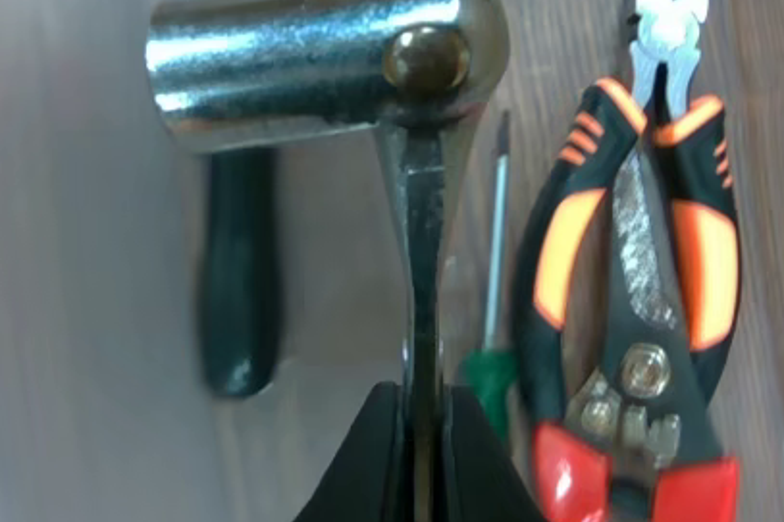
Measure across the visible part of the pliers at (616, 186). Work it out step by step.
Real size ≈ 4.8 cm
Edge pixels: (544, 186), (731, 186)
Apparent size = 731 - 544 = 187 px
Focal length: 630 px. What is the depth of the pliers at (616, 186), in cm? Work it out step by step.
Distance = focal length · real size / apparent size = 630 · 4.8 / 187 = 16.2 cm
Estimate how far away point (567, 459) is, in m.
0.163
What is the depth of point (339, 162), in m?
0.179
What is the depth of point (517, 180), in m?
0.180
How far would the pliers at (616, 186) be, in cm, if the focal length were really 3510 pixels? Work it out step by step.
Distance = focal length · real size / apparent size = 3510 · 4.8 / 187 = 90.1 cm
